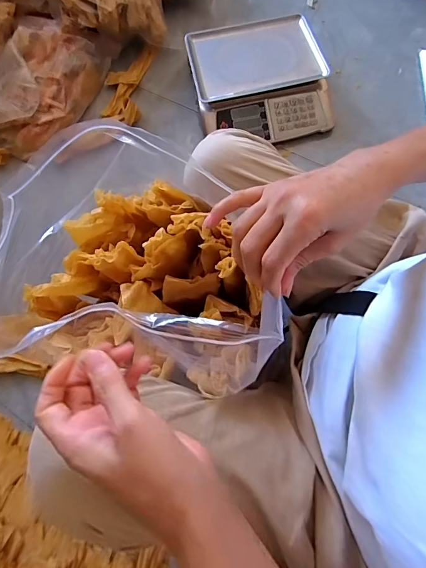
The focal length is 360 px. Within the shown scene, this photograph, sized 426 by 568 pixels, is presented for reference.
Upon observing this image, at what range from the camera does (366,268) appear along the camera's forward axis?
1.437 feet

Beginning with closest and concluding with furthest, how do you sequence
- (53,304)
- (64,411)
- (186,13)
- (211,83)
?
(64,411)
(53,304)
(211,83)
(186,13)

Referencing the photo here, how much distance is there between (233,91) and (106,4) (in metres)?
0.39

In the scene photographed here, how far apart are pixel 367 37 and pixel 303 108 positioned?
375 mm

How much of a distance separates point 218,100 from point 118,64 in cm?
36.5

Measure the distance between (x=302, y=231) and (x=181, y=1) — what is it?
1094 millimetres

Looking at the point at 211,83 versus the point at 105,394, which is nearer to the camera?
the point at 105,394

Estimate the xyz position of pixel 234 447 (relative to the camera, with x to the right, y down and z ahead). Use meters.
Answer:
(0.020, 0.135, 0.382)

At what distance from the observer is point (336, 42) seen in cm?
87.7

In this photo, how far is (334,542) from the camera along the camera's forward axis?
381 mm

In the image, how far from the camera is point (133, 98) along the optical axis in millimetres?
863

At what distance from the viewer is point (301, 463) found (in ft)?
1.32

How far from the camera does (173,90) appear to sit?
897 millimetres

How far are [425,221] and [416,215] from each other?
0.01 m

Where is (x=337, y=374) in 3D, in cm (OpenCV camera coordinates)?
(12.7, 7.9, 40.1)

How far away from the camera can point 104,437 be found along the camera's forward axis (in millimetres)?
264

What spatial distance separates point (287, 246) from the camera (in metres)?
0.25

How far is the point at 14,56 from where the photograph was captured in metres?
0.75

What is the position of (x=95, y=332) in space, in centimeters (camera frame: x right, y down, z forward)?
(-13.3, 4.2, 43.2)

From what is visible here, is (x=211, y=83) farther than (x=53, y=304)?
Yes

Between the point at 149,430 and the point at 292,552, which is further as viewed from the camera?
the point at 292,552

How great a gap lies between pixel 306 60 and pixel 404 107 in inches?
11.63

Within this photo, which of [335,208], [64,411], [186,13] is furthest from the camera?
[186,13]
